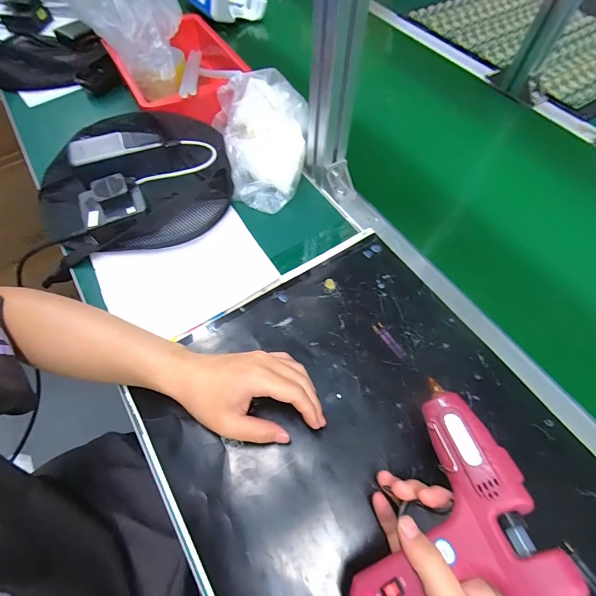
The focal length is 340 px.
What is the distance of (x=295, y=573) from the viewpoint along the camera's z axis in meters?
0.287

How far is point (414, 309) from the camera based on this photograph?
1.330 feet

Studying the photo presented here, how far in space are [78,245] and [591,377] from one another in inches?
52.74

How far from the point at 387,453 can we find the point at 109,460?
1.201ft

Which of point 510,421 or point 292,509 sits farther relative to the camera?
point 510,421

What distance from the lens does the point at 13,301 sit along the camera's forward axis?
35.1 cm

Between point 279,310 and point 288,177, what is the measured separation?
0.656 feet

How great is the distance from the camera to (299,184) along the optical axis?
1.607 feet

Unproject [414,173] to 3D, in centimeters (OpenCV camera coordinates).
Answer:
(28.3, -30.2, 82.2)

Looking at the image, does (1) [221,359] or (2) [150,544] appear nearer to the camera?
(1) [221,359]

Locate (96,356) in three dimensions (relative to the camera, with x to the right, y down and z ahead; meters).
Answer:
(-0.196, 0.057, 0.329)

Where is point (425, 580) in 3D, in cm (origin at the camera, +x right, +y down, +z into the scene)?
(8.2, 18.2, 21.8)

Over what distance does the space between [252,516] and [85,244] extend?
385mm

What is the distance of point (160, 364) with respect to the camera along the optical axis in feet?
1.011

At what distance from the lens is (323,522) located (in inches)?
12.06

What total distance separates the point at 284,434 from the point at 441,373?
184mm

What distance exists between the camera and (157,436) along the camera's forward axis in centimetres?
33.3

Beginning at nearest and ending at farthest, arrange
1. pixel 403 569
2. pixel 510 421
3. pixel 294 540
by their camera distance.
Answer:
pixel 403 569 → pixel 294 540 → pixel 510 421

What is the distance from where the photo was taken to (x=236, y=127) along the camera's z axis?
514 mm

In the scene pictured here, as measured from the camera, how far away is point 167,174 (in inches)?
18.27

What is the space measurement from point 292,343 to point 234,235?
1.101 feet

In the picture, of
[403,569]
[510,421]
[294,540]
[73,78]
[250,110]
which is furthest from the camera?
[73,78]
